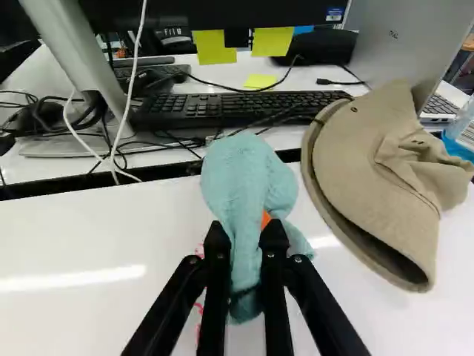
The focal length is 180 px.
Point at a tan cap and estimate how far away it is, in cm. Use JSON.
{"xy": [381, 178], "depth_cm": 22.1}
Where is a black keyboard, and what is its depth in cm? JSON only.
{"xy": [164, 110], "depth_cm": 30.7}
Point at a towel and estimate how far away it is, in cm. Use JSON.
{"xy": [246, 181], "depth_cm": 13.1}
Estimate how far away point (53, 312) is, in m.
0.15
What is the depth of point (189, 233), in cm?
20.0
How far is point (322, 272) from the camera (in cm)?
17.5
